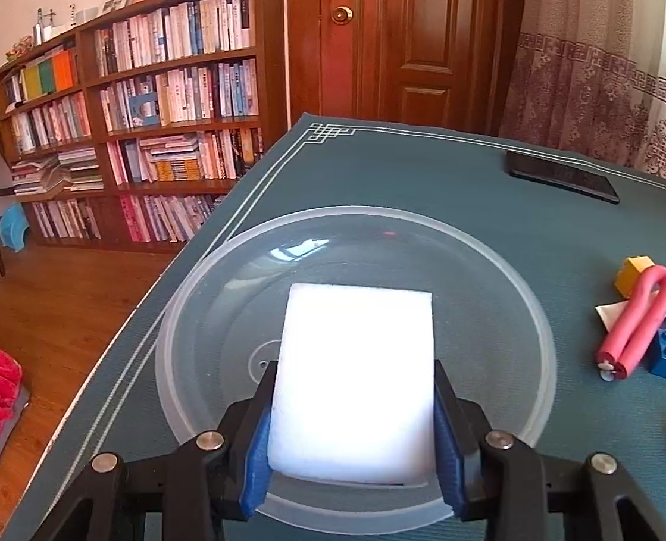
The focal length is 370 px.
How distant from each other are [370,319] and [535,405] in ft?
0.36

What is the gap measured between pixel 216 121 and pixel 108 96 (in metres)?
0.54

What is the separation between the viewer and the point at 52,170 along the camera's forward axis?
134.5 centimetres

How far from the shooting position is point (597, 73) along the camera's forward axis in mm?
559

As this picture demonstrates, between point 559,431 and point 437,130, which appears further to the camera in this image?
point 437,130

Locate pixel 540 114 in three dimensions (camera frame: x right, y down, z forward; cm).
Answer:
(52.3, -40.2, 76.1)

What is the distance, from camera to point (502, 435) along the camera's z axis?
7.3 cm

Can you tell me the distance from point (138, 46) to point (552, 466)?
61.02 inches

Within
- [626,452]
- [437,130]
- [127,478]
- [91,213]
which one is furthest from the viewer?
[91,213]

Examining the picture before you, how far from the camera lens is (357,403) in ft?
0.31

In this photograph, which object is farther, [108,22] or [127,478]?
[108,22]

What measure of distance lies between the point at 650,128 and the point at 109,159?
1.81 meters

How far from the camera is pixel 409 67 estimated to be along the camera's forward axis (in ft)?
3.70

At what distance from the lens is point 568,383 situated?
0.19 m

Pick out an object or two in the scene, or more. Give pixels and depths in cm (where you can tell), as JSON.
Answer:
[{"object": "clear plastic bowl", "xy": [509, 287]}, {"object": "white sponge block", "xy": [355, 382], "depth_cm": 9.6}]

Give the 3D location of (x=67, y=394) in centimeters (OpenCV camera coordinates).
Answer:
(-92.4, 41.9, 96.3)

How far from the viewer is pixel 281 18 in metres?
1.06

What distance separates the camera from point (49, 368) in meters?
1.04
